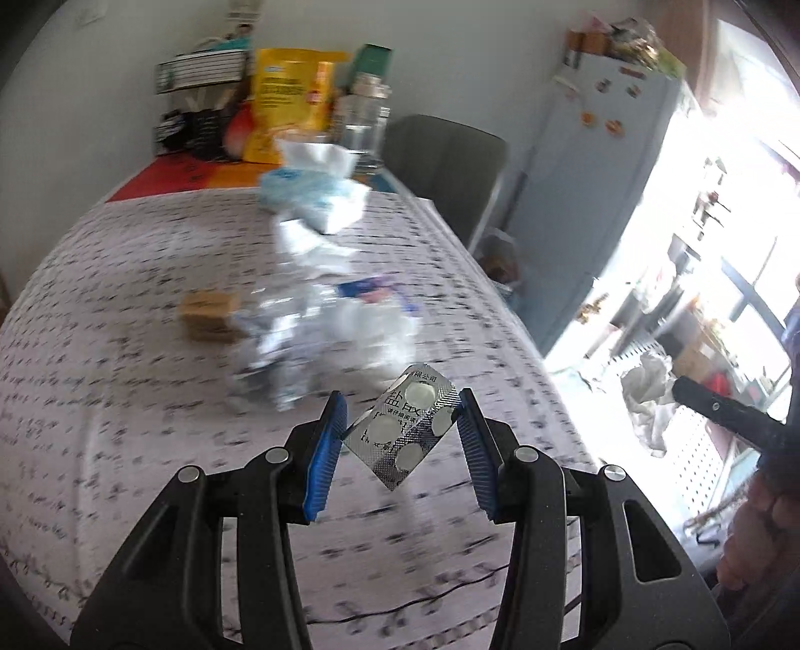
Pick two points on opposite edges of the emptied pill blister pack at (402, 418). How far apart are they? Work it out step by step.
Real size ≈ 2.5 cm
Edge pixels: (380, 397), (432, 447)
Apparent size = √((432 - 380)² + (447 - 397)²) = 72 px
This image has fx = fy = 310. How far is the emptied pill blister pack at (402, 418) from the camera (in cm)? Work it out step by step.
Depth = focal length × real size / apparent size = 310 × 2.5 / 72 = 10.8 cm
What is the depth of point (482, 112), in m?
0.916
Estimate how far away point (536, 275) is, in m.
1.189
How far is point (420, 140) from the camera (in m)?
0.869
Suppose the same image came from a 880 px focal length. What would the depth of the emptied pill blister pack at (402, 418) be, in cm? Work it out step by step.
Depth = focal length × real size / apparent size = 880 × 2.5 / 72 = 30.6 cm
